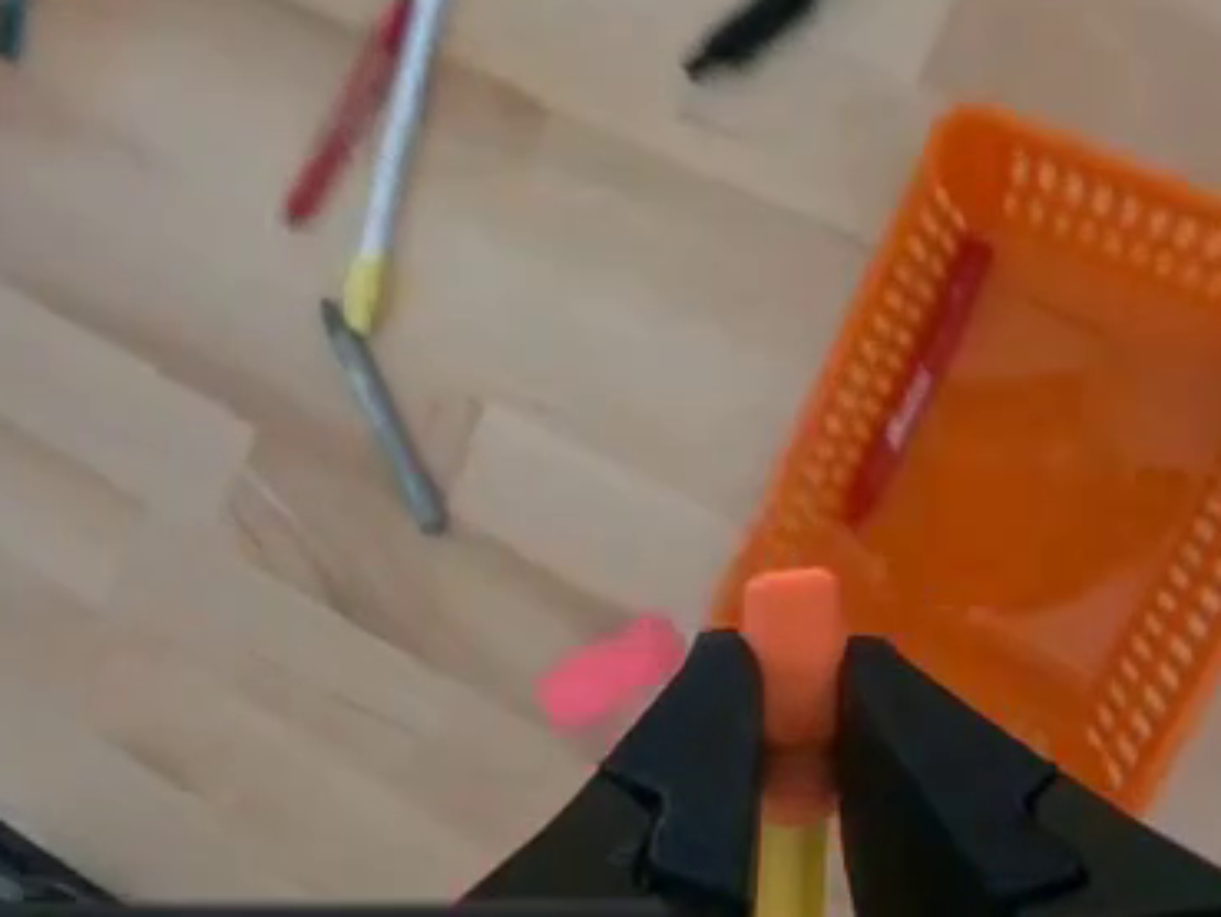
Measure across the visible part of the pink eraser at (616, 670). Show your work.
Physical size ≈ 5.3 cm
Endpoints: (543, 709), (681, 636)
Size in pixels = sqrt((681 - 543)^2 + (709 - 636)^2) = 156 px
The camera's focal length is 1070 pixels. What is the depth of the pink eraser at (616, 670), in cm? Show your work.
Depth = focal length * physical size / size in pixels = 1070 * 5.3 / 156 = 36.4 cm
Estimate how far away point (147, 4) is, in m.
0.378
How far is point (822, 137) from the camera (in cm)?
31.6
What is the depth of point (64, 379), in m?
0.400
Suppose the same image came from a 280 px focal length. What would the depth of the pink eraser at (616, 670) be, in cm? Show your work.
Depth = focal length * physical size / size in pixels = 280 * 5.3 / 156 = 9.5 cm
